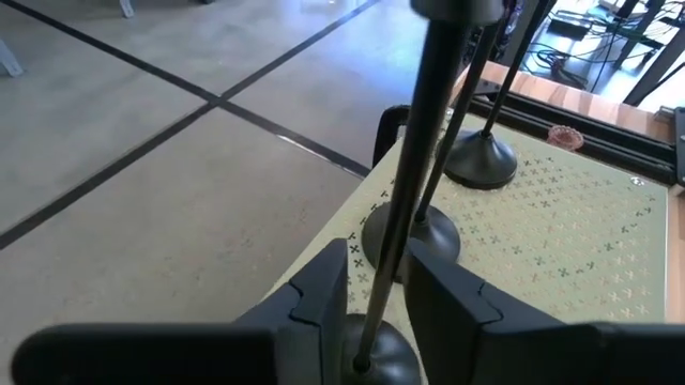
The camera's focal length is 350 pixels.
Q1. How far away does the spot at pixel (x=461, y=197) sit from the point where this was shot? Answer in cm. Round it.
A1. 28 centimetres

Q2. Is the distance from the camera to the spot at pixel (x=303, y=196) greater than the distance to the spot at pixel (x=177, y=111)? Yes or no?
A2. no

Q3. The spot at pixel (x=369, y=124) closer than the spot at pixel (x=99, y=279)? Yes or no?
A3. no

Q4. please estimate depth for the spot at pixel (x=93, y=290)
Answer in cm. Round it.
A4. 120 centimetres

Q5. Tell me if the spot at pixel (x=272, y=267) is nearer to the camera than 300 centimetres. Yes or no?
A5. yes

